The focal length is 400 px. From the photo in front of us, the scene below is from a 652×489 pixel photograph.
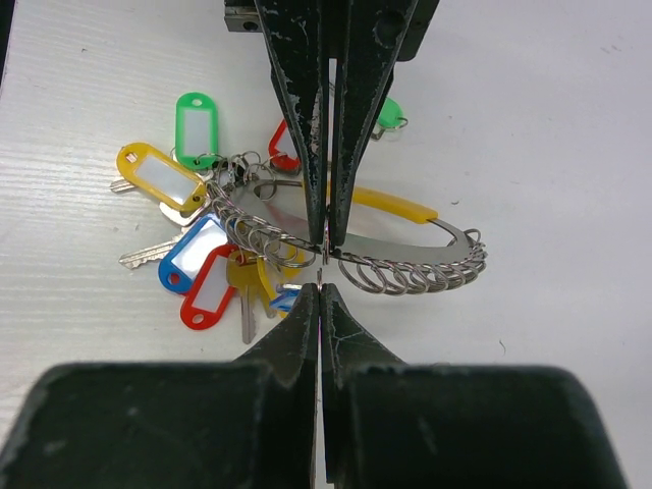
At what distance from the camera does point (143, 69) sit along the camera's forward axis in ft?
0.724

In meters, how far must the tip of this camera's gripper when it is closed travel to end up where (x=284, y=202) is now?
0.098

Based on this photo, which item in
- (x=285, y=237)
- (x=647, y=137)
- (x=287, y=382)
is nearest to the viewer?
(x=287, y=382)

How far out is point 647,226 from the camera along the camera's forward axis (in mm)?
344

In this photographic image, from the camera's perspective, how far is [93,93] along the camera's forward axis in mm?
210

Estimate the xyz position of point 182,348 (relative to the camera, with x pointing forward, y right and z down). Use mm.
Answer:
(206, -74, 54)

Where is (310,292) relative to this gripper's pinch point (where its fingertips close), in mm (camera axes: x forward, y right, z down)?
(-19, -3, -1)

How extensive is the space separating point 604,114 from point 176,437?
430mm

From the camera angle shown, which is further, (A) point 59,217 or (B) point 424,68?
(B) point 424,68

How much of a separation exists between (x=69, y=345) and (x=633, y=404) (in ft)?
1.272

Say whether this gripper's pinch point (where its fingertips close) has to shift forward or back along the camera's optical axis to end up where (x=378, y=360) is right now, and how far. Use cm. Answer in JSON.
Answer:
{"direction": "back", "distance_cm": 7.1}

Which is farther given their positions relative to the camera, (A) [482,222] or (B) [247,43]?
(A) [482,222]

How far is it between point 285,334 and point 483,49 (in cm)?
30.9

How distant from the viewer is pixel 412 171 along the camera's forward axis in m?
0.271

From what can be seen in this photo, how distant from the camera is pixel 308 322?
102 mm

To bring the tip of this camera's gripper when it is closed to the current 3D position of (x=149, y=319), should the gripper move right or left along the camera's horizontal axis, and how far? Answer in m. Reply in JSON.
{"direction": "left", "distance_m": 0.089}

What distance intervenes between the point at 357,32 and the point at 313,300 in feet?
0.253

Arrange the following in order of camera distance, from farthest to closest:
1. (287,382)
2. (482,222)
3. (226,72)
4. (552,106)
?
(552,106), (482,222), (226,72), (287,382)

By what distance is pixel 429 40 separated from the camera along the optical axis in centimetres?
29.3

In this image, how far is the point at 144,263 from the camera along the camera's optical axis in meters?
0.205

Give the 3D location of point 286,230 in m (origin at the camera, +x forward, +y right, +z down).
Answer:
(0.175, -0.017, -0.007)

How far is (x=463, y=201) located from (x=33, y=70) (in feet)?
0.873

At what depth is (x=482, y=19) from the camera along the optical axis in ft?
1.034

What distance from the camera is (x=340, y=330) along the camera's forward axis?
96mm

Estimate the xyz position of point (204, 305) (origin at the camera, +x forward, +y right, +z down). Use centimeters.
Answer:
(20.7, -6.3, 3.1)

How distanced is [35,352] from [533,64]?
1.296 feet

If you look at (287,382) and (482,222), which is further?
(482,222)
